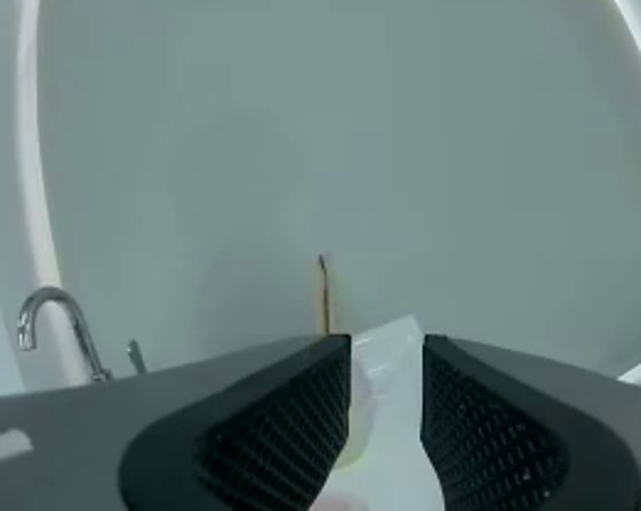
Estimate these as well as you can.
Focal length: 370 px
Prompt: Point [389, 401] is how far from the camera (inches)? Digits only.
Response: 17.2

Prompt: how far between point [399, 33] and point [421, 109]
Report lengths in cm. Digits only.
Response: 18.4

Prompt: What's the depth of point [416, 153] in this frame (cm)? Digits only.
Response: 71.9

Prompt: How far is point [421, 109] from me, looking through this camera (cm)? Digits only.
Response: 70.8

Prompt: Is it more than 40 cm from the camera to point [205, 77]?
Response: yes

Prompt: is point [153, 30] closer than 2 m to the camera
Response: yes

